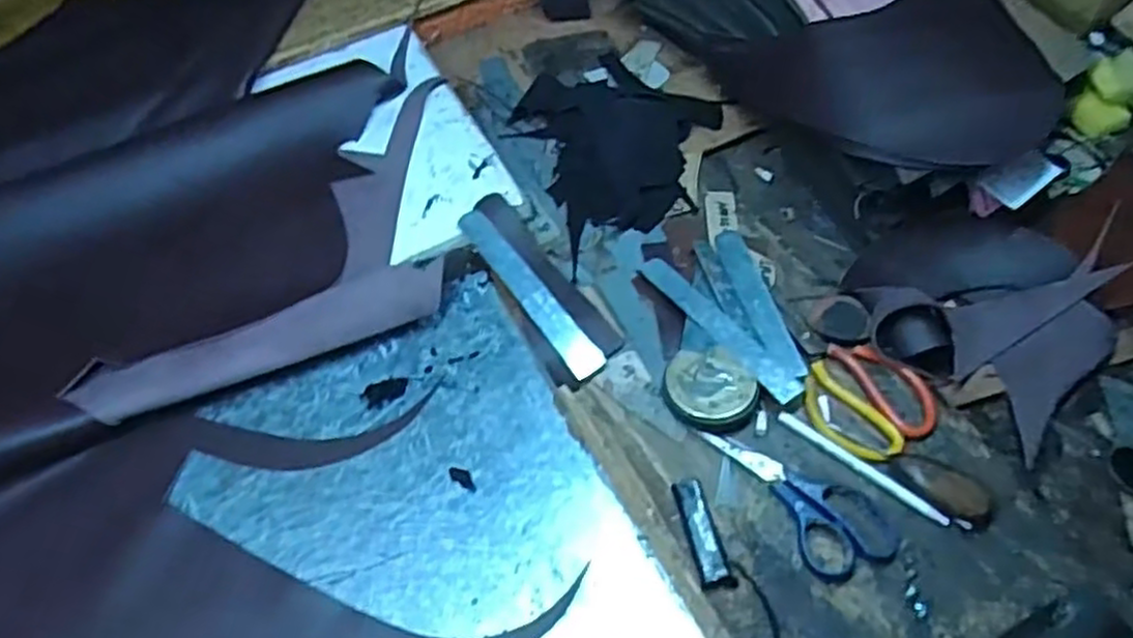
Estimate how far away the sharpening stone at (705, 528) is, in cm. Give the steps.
Opposite edges: (680, 480), (720, 587)
True span parallel to the image plane ~ 8.6 cm
Span in pixels = sqrt((720 - 680)**2 + (587 - 480)**2) = 114 px
Focal length ~ 760 px
Depth = focal length * true span / span in pixels = 760 * 8.6 / 114 = 57.3 cm
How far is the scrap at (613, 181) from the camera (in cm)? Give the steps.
Opposite edges: (546, 193), (723, 109)
True span parallel to the image plane ~ 20.6 cm
Span in pixels = sqrt((723 - 546)**2 + (193 - 109)**2) = 196 px
Depth = focal length * true span / span in pixels = 760 * 20.6 / 196 = 79.9 cm
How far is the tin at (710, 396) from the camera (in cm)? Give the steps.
Opposite edges: (661, 391), (759, 391)
True span parallel to the image plane ~ 8.2 cm
Span in pixels = 759 - 661 = 98 px
Depth = focal length * true span / span in pixels = 760 * 8.2 / 98 = 63.6 cm
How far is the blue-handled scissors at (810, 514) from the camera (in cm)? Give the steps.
Opposite edges: (699, 433), (896, 554)
True span parallel to the image plane ~ 17.9 cm
Span in pixels = sqrt((896 - 699)**2 + (554 - 433)**2) = 231 px
Depth = focal length * true span / span in pixels = 760 * 17.9 / 231 = 58.9 cm
